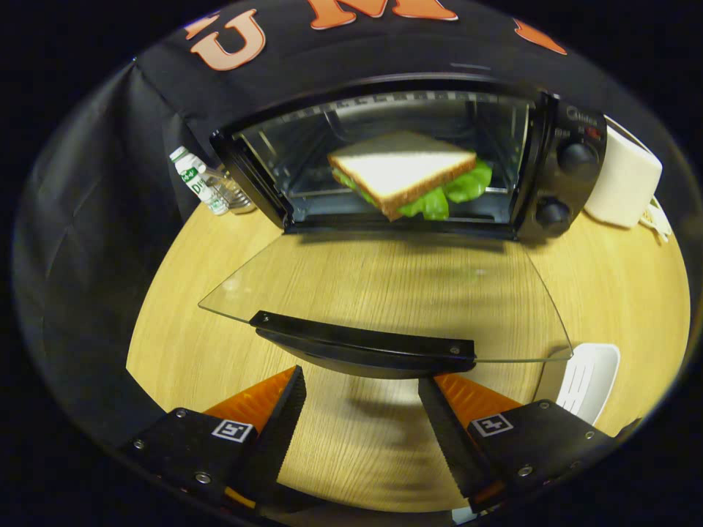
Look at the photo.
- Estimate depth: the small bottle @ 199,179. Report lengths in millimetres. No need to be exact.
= 346
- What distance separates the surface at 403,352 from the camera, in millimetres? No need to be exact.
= 112
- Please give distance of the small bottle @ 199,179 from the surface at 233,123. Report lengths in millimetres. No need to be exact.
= 250
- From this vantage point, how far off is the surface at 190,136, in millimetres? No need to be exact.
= 660
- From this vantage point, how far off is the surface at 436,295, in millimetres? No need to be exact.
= 212
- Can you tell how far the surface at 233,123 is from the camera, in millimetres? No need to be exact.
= 162
